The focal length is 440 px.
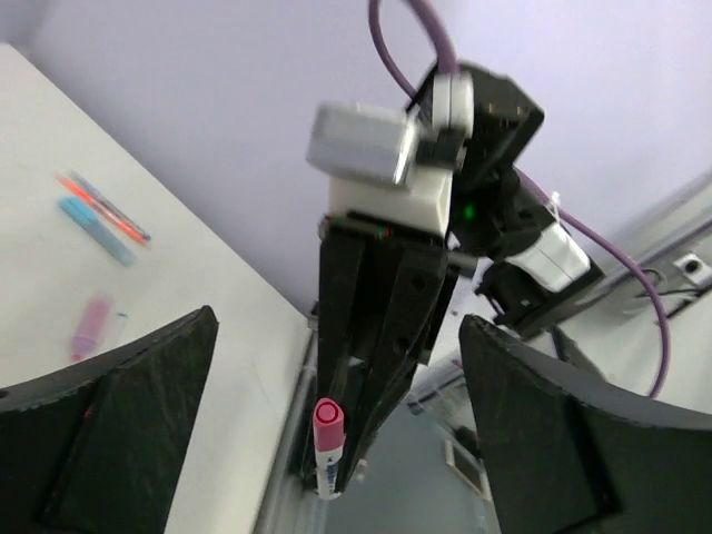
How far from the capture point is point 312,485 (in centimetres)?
60.6

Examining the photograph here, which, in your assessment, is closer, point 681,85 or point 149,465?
point 149,465

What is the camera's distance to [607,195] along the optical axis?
81.5cm

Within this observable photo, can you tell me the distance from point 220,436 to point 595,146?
77.6 centimetres

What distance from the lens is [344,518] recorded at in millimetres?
621

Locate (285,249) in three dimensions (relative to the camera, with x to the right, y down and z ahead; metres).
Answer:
(-0.138, -0.040, 0.872)

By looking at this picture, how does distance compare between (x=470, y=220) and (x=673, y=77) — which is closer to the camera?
(x=470, y=220)

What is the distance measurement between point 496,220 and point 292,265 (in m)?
0.627

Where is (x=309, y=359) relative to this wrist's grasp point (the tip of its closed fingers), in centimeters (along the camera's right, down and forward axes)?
(-7.5, 14.6, 64.4)

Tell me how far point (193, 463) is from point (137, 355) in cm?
45.8

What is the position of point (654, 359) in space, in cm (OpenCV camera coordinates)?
(72.4, 21.7, 103.9)

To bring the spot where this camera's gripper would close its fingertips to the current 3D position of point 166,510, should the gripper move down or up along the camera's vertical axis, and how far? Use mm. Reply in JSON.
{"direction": "down", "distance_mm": 46}

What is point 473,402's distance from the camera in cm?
13.3

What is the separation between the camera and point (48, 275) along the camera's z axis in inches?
19.55

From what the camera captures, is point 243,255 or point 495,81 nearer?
point 495,81

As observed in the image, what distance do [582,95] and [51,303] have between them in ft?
2.764

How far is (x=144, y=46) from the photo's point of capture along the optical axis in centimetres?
72.8

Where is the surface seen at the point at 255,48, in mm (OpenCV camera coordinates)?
(-166, -370, 723)

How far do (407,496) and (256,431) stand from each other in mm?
344

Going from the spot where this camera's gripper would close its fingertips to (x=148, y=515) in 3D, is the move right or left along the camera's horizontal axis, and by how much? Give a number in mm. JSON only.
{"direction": "left", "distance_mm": 43}

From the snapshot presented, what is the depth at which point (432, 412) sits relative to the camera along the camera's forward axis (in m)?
1.041

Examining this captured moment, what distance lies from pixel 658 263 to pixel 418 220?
2.609ft

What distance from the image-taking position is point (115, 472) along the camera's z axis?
0.088 m

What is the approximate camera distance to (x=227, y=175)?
0.814 m

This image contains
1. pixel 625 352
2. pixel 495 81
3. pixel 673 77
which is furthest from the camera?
pixel 625 352

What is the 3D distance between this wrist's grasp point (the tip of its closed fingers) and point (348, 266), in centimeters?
5.8

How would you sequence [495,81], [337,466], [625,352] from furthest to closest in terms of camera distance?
[625,352]
[495,81]
[337,466]
